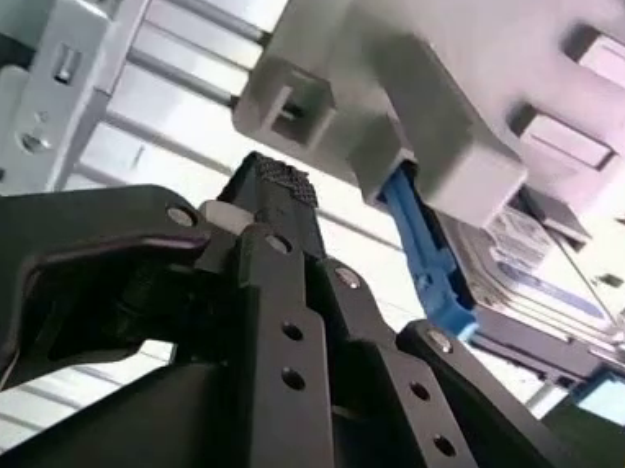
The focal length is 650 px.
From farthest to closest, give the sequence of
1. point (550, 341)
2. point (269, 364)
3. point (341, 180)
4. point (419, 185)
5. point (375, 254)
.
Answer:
point (375, 254) → point (341, 180) → point (550, 341) → point (419, 185) → point (269, 364)

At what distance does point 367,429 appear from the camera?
9.3cm

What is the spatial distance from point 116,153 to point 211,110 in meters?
0.06

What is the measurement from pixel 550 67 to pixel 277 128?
0.15 meters

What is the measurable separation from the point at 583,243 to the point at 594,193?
0.143 ft

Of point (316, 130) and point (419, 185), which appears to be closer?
point (419, 185)

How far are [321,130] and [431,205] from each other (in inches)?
4.11

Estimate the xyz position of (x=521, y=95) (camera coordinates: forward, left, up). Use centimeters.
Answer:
(36.8, -11.2, 7.5)

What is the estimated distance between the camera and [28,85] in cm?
17.9

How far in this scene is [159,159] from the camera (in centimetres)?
38.2

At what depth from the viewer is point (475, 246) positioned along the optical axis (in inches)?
11.60

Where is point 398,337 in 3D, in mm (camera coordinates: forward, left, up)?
(121, -15, -19)

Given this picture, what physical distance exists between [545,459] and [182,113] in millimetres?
306

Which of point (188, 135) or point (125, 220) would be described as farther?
point (188, 135)

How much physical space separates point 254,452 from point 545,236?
0.32m

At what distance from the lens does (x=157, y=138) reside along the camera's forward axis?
0.37 m

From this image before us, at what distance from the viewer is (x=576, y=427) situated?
5.613ft

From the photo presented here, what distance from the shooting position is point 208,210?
131 millimetres

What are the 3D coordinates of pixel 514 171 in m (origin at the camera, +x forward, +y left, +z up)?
(0.236, -0.069, 0.022)

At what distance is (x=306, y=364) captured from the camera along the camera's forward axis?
8.8 cm

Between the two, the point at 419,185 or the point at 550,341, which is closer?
the point at 419,185

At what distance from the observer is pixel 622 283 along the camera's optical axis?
459 mm

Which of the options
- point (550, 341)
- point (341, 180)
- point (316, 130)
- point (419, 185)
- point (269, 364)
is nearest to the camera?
point (269, 364)
